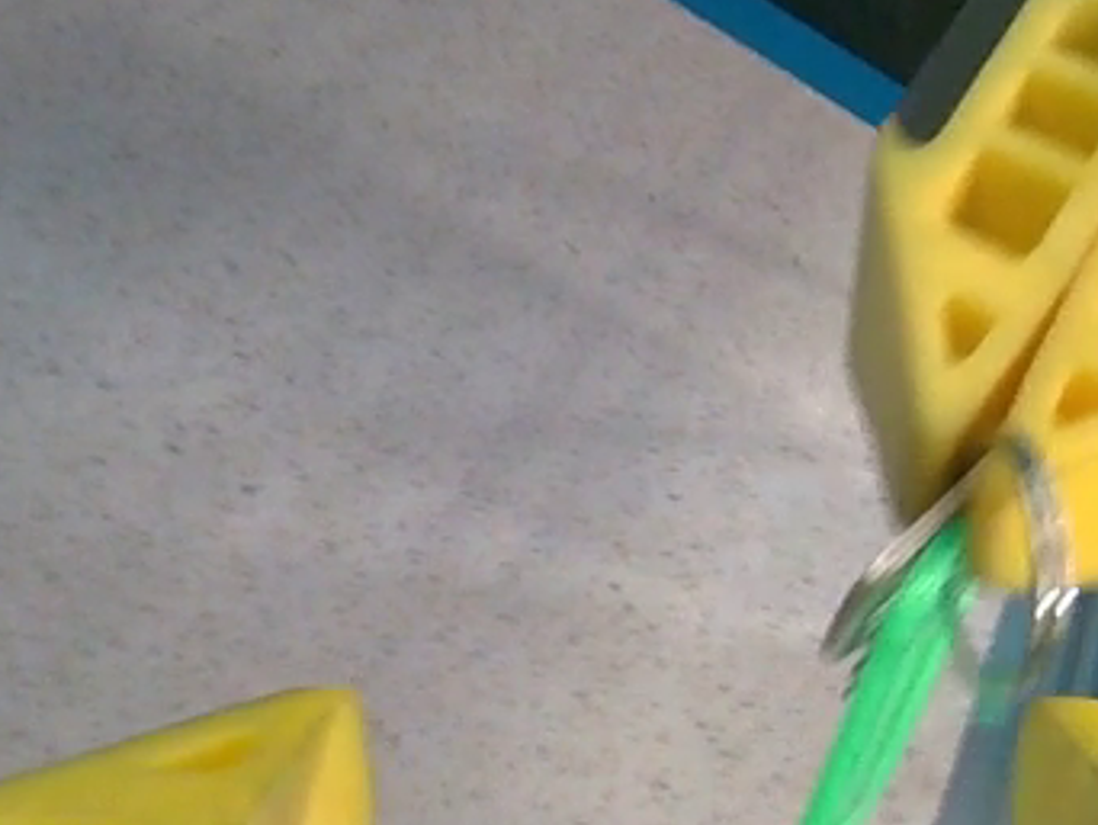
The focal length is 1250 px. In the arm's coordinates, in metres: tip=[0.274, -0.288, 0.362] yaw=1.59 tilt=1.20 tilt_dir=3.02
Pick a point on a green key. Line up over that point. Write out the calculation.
Green key: pixel (881, 733)
Spot straight below the gripper: below the image
Offset right in the image ≈ 0.025 m
Offset up in the image ≈ 0.012 m
Image right, in the arm's axes = (cos(yaw), sin(yaw)) = (cos(1.59), sin(1.59)) = (-0.019, 1.000)
Image up, in the arm's axes = (-sin(yaw), cos(yaw)) = (-1.000, -0.019)
Move = offset right * image right + offset up * image up = 0.025 * (-0.019, 1.000) + 0.012 * (-1.000, -0.019) = (-0.012, 0.025) m
Goal = tip + move = (0.274, -0.288) + (-0.012, 0.025) = (0.262, -0.263) m
Distance to move = sqrt((-0.012)^2 + 0.025^2) = 0.028 m
Lined up before moving (within 0.02 m)? 0.028 >= 0.02, so no
